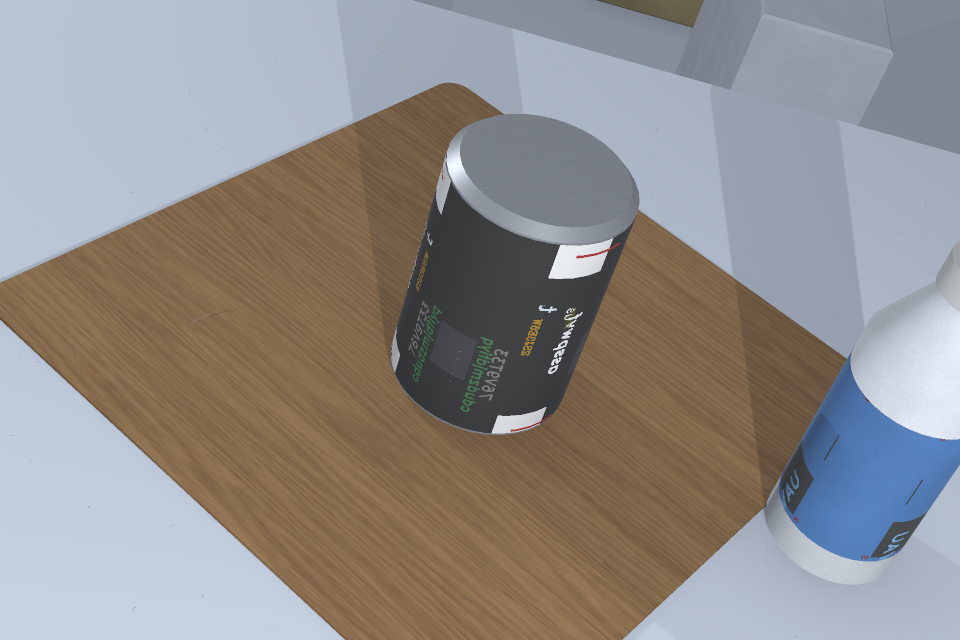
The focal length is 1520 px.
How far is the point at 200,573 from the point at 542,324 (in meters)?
0.15

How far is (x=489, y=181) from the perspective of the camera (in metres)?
0.55

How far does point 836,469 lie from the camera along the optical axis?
56.8cm

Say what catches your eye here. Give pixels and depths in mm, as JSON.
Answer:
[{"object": "can", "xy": [511, 271], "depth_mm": 547}]

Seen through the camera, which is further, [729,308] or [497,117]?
[729,308]

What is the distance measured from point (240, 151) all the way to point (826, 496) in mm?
310

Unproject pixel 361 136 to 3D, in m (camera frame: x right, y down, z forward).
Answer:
(-0.057, -0.088, 0.734)

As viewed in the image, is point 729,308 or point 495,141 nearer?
point 495,141

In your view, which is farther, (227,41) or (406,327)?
(227,41)

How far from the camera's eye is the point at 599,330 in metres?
0.67

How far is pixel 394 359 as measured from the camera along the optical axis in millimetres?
615

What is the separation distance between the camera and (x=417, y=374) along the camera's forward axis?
59.9 cm

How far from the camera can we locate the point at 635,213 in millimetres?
560

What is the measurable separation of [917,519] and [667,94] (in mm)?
328

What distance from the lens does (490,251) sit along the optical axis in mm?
545

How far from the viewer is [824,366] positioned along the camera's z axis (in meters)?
0.69

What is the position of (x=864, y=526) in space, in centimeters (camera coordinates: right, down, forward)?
(14.5, 7.8, 57.5)

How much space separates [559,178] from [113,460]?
0.633ft
